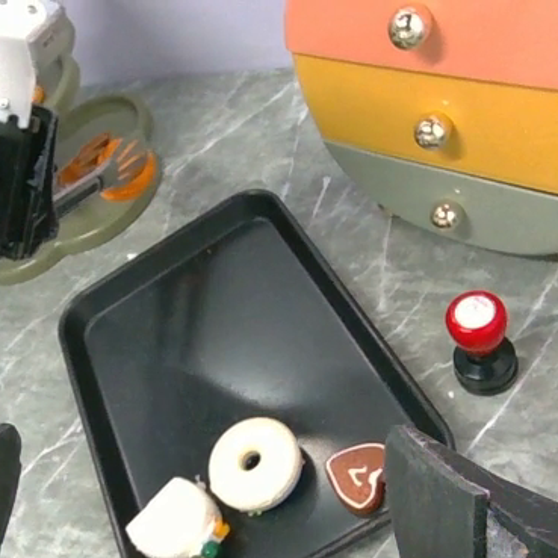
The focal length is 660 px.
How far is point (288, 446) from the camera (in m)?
0.457
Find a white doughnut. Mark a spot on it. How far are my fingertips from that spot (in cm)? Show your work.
Where the fingertips would meet: pixel (199, 442), depth ~ 14.9 cm
White doughnut: pixel (254, 460), depth ~ 47.9 cm
Ahead = object depth - fingertip depth = 47.9 - 14.9 = 33.0 cm
Right of the fingertips ~ 2.7 cm
Down from the fingertips ~ 5.5 cm
Distance = sqrt(ahead**2 + right**2 + down**2) = sqrt(33.0**2 + 2.7**2 + 5.5**2) = 33.6 cm
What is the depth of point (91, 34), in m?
0.801
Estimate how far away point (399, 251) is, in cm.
53.4
